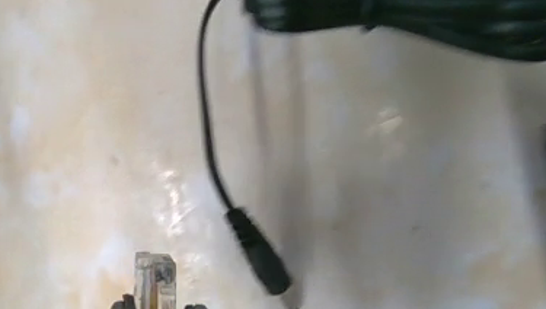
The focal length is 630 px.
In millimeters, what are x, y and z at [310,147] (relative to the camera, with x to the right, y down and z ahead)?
(9, -1, 164)

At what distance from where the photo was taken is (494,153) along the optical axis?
0.149 m

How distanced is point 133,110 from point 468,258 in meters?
0.098

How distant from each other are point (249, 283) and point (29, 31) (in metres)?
0.102

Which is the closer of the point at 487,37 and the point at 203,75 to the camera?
the point at 487,37

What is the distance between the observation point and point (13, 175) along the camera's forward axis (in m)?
0.202

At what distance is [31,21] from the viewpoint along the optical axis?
191mm

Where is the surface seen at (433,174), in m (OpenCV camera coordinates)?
(0.037, 0.005, 0.155)

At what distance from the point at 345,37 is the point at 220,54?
0.033m

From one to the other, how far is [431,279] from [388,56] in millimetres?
54

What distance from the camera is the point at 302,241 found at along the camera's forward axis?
0.168 m

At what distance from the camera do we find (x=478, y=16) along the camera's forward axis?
0.129m

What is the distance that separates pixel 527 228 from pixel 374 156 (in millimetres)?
38

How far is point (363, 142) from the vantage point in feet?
0.524

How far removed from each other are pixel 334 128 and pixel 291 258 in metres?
0.036

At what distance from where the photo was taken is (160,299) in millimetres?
128

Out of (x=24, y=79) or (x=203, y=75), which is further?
(x=24, y=79)

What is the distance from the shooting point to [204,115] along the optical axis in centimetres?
17.3

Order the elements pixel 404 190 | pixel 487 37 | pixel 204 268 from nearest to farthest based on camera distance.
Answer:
1. pixel 487 37
2. pixel 404 190
3. pixel 204 268

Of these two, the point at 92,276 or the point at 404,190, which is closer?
the point at 404,190

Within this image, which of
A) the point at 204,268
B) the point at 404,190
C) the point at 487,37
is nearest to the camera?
the point at 487,37

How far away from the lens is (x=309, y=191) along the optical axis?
166mm

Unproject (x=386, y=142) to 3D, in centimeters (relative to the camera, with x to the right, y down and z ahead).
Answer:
(2.7, -0.2, 15.8)
